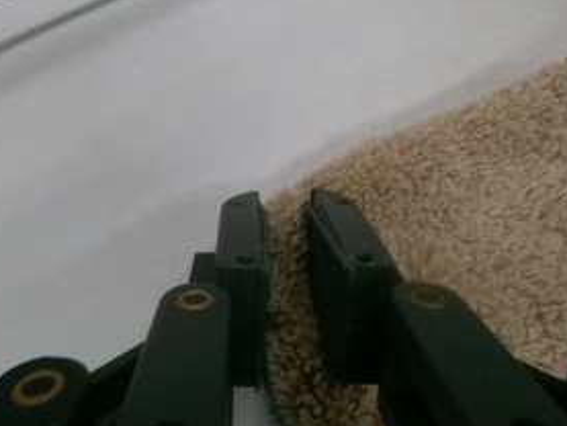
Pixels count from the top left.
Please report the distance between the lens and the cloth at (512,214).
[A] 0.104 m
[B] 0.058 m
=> [A] 0.104 m
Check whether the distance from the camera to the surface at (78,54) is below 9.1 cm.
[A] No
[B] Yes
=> [A] No
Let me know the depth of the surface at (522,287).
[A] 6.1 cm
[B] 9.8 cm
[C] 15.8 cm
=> [B] 9.8 cm
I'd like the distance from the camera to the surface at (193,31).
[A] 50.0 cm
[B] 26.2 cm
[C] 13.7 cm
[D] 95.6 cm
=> [C] 13.7 cm
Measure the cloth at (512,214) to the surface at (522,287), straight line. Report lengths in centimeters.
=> 1.7 cm
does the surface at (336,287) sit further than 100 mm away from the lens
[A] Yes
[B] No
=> [B] No
